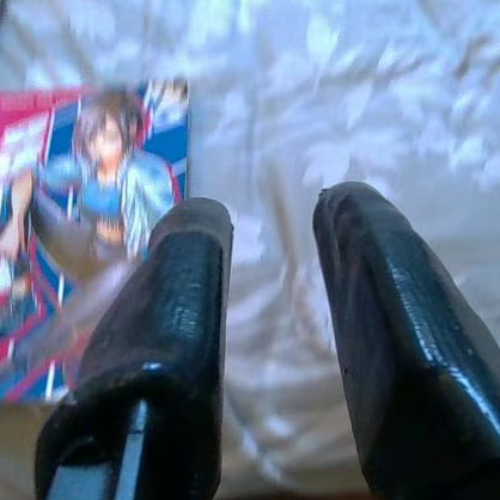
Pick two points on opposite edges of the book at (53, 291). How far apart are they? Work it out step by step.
Real span ≈ 20.9 cm
Edge pixels: (30, 401), (96, 88)
Span in pixels = √((96 - 30)² + (401 - 88)²) = 320 px
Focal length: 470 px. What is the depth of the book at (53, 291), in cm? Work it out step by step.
Depth = focal length × real span / span in pixels = 470 × 20.9 / 320 = 30.7 cm
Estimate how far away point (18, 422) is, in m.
0.276
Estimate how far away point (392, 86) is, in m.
0.344
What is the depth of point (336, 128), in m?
0.332
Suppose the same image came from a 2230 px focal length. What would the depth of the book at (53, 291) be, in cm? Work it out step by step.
Depth = focal length × real span / span in pixels = 2230 × 20.9 / 320 = 145.6 cm
